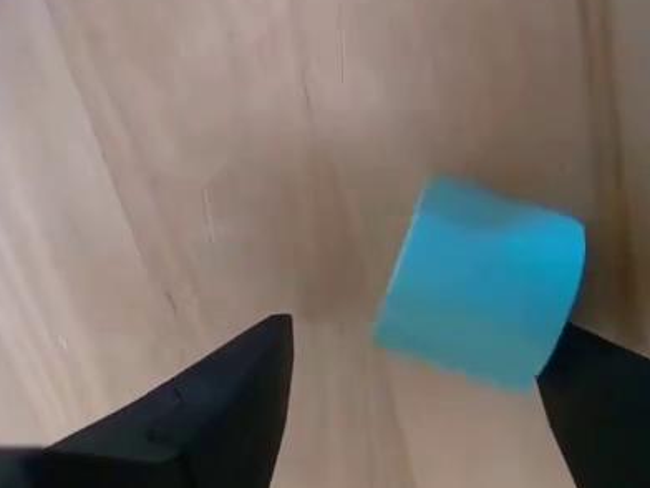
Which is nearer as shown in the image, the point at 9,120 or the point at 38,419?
the point at 9,120

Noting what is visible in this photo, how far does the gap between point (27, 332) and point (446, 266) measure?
10.4 cm

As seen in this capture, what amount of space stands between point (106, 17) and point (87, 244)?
0.155ft

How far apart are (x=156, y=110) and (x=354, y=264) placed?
49mm

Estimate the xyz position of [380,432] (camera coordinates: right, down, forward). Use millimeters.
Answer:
(13, 42, 119)

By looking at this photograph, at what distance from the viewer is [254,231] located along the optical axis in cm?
11.1

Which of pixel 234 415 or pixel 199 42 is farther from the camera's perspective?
pixel 199 42

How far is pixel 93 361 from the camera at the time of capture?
0.431 ft

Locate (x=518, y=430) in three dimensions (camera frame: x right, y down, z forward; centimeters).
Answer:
(4.1, 4.0, 11.1)

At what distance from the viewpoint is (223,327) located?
0.12m

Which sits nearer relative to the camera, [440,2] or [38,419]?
[440,2]

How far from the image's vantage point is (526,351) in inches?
3.36

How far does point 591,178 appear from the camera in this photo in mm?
93

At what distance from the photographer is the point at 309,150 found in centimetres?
10.4

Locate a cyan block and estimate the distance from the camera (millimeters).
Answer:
(480, 284), 84 millimeters

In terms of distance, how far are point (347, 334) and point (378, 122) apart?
0.04m

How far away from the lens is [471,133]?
0.10m

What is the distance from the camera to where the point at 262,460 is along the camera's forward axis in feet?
0.29
